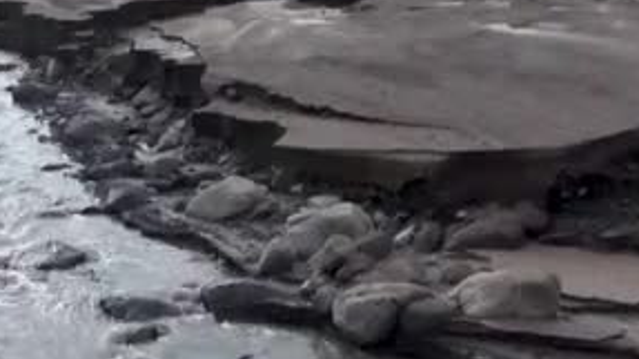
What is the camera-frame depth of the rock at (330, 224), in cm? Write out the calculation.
Edge pixels: (285, 242), (364, 209)
Physical size across the line of sight ≈ 35.9 cm
Size in pixels = √((364 - 285)² + (242 - 209)²) = 86 px
Focal length ≈ 1500 px
Depth = focal length × physical size / size in pixels = 1500 × 35.9 / 86 = 626.2 cm
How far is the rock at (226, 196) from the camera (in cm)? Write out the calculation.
Edge pixels: (184, 210), (267, 188)
Physical size across the line of sight ≈ 40.0 cm
Size in pixels = √((267 - 184)² + (210 - 188)²) = 86 px
Depth = focal length × physical size / size in pixels = 1500 × 40.0 / 86 = 697.7 cm
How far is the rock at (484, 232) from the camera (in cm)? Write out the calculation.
Edge pixels: (445, 238), (525, 232)
Physical size across the line of sight ≈ 32.7 cm
Size in pixels = √((525 - 445)² + (238 - 232)²) = 80 px
Depth = focal length × physical size / size in pixels = 1500 × 32.7 / 80 = 613.1 cm
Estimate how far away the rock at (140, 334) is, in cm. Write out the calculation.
Edge pixels: (110, 338), (169, 330)
Physical size across the line of sight ≈ 22.9 cm
Size in pixels = √((169 - 110)² + (338 - 330)²) = 60 px
Depth = focal length × physical size / size in pixels = 1500 × 22.9 / 60 = 572.5 cm
